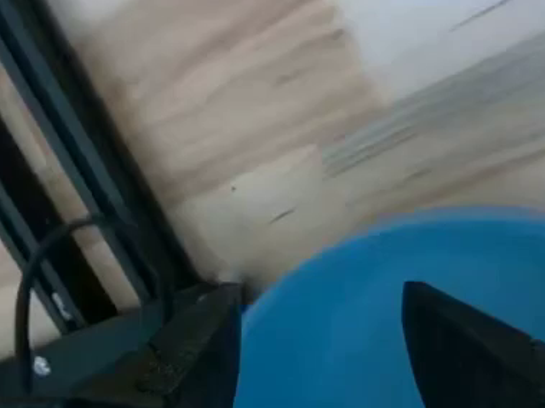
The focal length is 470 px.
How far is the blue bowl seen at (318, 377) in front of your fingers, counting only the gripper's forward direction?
64 mm
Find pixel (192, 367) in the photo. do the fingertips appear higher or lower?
Higher
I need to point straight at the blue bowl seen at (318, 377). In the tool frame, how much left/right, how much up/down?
6 mm right; 71 mm down
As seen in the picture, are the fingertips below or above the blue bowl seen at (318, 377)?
Above
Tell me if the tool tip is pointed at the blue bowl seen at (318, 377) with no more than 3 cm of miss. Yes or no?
No
